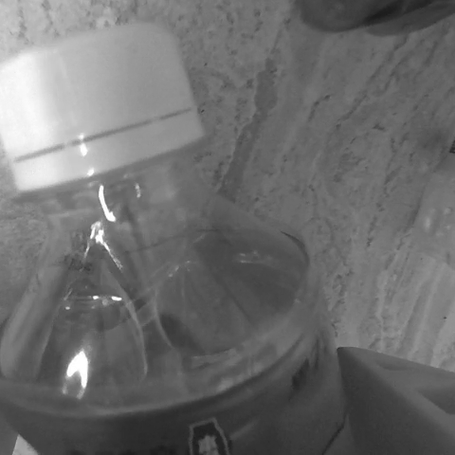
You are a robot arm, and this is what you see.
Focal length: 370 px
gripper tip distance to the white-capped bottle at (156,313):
0.030 m
